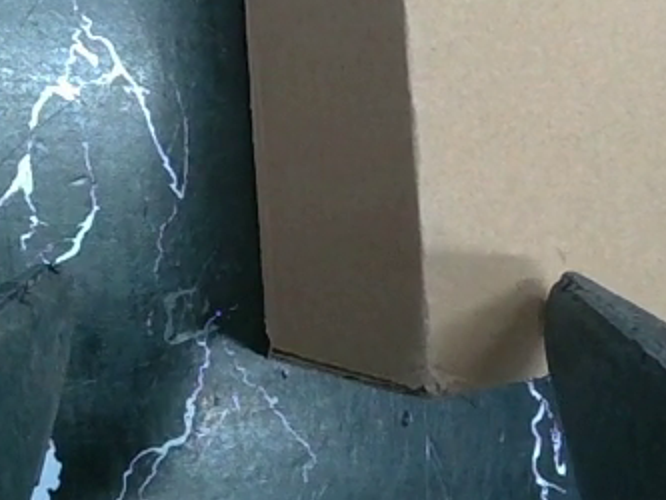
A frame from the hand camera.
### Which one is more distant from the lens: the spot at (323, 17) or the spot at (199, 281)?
The spot at (199, 281).

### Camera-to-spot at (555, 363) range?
146 mm.

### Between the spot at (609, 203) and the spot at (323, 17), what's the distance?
63 mm.

